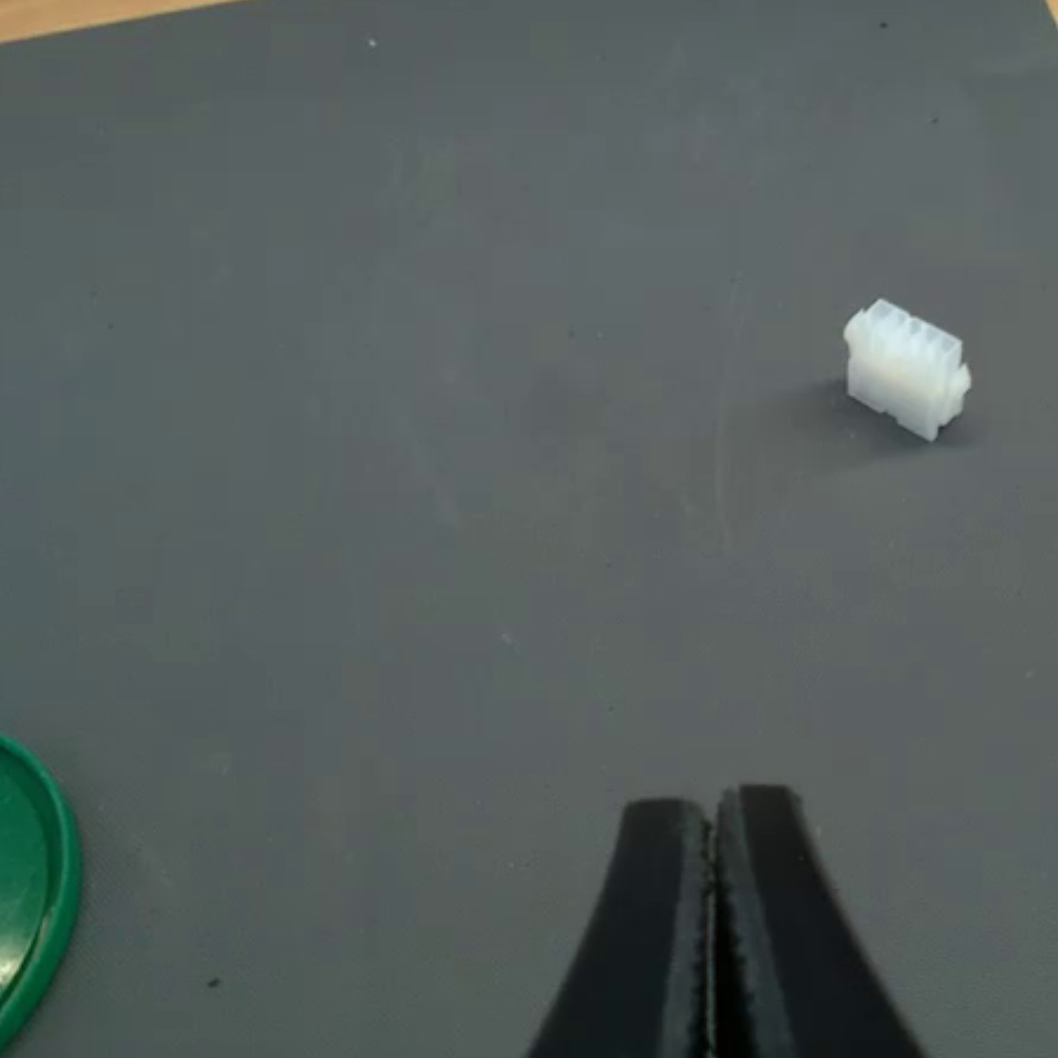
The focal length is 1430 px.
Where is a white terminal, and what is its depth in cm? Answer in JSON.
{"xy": [908, 371], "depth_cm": 31.6}
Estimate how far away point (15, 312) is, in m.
0.385
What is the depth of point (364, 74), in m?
0.426
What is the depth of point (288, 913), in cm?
28.1
